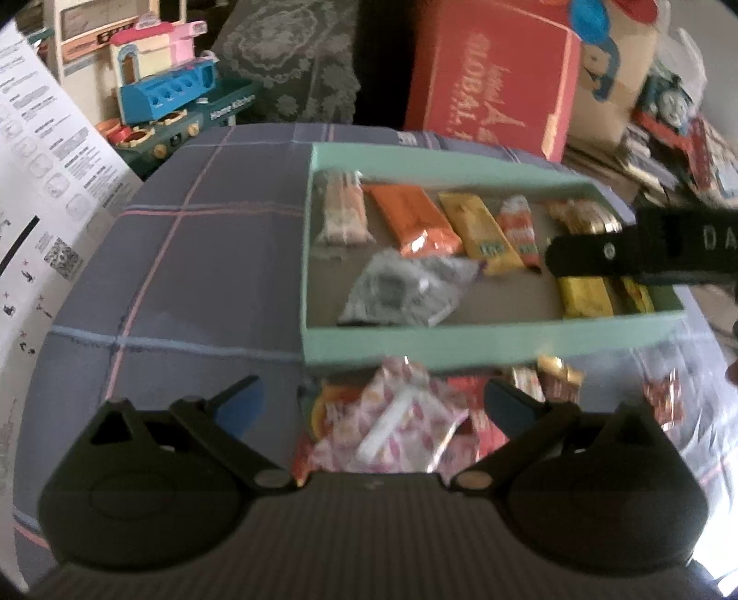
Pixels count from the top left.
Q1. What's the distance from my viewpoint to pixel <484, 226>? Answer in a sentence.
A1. The depth is 0.340m.

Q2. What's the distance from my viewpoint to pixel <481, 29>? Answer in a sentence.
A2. The depth is 0.501m.

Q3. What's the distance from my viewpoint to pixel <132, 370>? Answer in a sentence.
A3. The depth is 0.208m.

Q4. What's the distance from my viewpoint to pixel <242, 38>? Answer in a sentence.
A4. The depth is 0.802m.

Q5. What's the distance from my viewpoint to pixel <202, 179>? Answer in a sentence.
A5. The depth is 0.376m.

